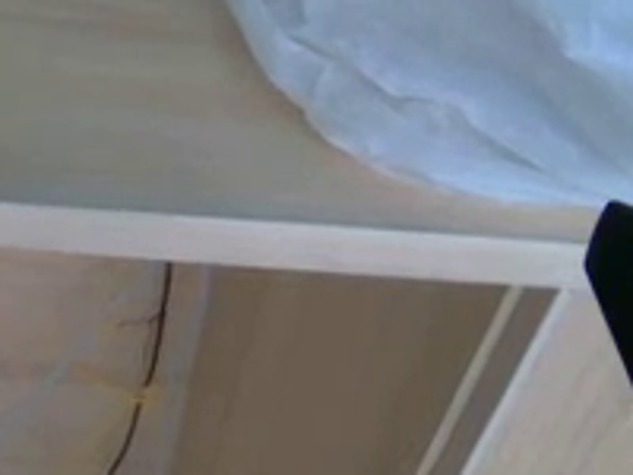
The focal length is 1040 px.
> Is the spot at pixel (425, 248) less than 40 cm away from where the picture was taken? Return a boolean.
true
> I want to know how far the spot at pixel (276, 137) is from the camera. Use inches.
The spot at pixel (276, 137) sits about 13.8 in away.
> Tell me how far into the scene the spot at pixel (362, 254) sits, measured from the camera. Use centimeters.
Depth: 32.6 cm.
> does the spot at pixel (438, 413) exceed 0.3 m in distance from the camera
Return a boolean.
true
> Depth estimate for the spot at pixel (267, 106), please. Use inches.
14.3 in, roughly.
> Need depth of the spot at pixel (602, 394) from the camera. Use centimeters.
It's 39.2 cm away.
